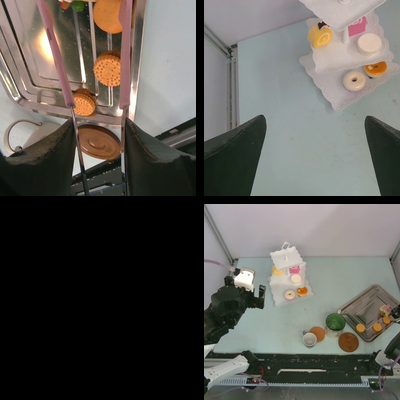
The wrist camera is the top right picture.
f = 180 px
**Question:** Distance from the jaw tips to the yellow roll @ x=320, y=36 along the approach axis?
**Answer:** About 315 mm

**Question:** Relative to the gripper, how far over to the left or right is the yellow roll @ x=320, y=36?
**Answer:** Right: 13 mm

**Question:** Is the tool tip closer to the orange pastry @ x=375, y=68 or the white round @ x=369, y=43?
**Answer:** The white round

